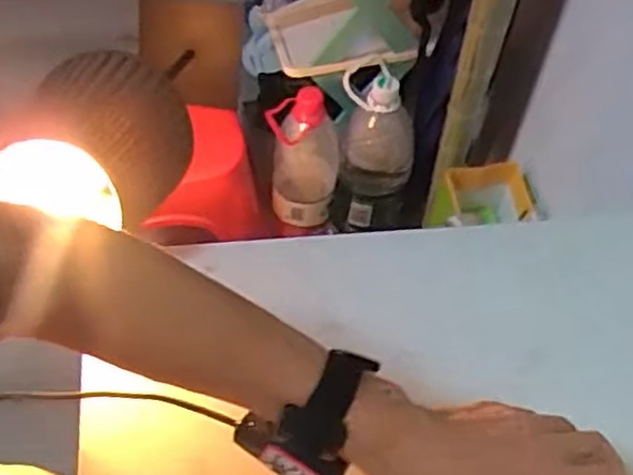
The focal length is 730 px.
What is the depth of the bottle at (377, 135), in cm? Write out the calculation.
Edge pixels: (379, 61), (376, 228)
True span: about 21.3 cm
Span in the image = sqrt((379 - 376)^2 + (228 - 61)^2) = 167 px
Depth = focal length * true span / span in the image = 730 * 21.3 / 167 = 93.1 cm
